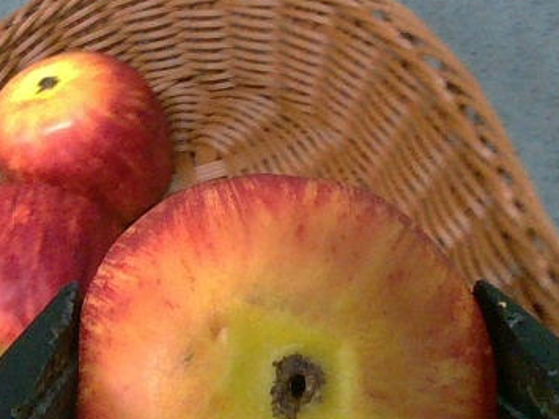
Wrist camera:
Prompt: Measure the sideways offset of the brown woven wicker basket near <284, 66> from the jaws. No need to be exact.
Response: 26 mm to the right or so.

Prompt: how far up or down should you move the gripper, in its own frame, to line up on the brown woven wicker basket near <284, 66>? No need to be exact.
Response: Move 38 mm down.

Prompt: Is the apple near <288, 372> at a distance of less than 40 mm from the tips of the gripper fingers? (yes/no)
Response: yes

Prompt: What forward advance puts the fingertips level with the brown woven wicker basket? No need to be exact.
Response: Around 195 mm forward.

